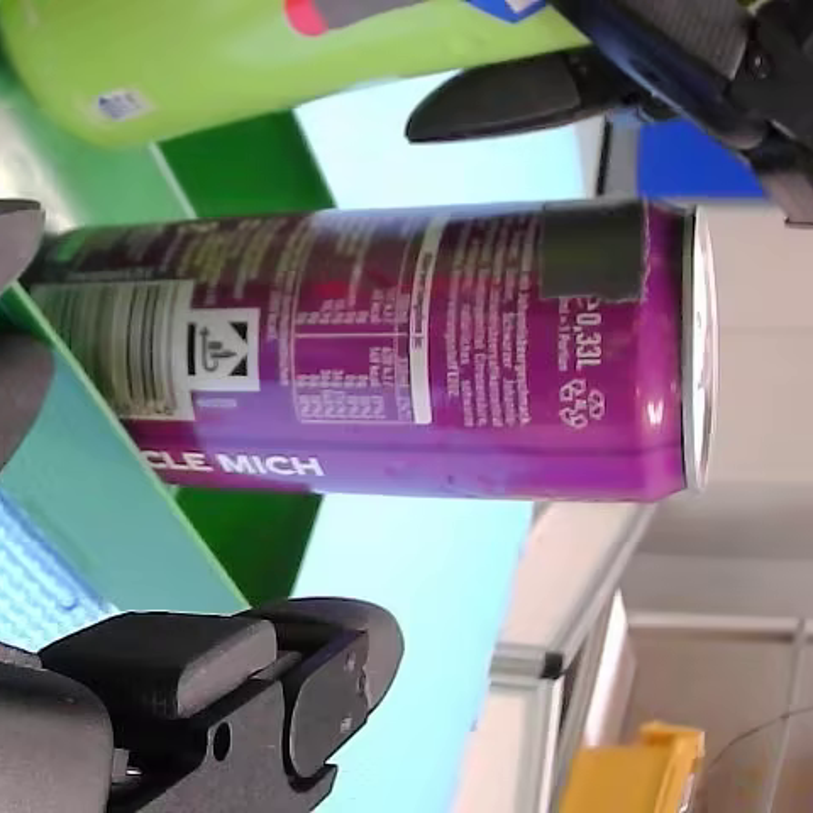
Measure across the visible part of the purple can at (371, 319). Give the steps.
True size ≈ 4.7 cm
Edges: (371, 212), (371, 492)
Size in the image = 492 - 212 = 280 px
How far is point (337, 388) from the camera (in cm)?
19.5
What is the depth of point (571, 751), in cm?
114.1
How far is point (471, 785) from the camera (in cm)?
112.5
